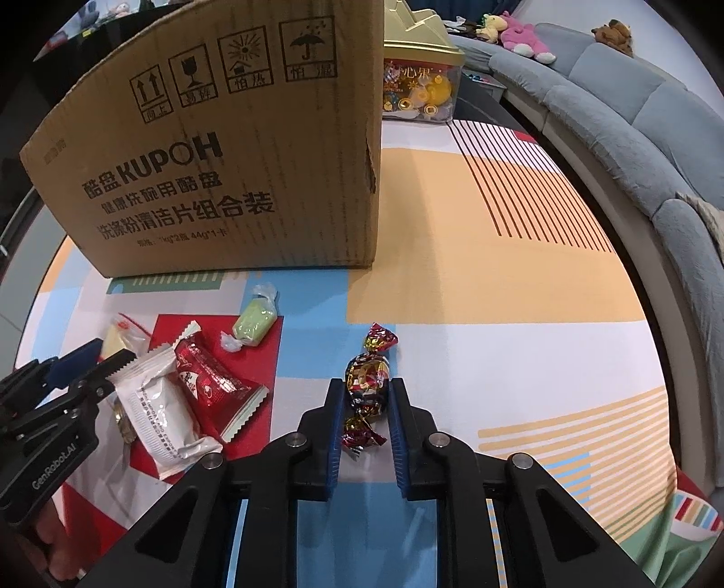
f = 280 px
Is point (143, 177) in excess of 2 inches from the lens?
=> Yes.
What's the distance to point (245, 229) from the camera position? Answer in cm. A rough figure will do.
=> Approximately 13 centimetres.
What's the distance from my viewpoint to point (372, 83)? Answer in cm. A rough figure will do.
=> Somewhere near 7 centimetres.
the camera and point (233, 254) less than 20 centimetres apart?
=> Yes.
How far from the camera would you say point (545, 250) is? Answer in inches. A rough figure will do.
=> Somewhere near 7 inches.
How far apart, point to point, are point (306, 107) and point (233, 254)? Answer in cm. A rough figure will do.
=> Around 10 centimetres, point to point.
